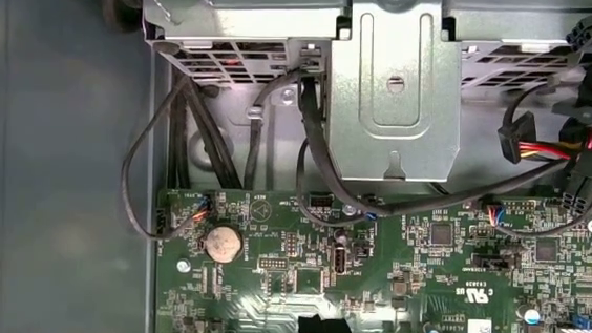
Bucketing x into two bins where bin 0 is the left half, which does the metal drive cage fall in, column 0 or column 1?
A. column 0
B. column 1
B
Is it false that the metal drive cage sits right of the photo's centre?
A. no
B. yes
A
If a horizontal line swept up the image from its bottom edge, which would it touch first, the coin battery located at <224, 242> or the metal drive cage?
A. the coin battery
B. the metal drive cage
A
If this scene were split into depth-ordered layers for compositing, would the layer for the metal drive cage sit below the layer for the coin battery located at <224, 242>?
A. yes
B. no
B
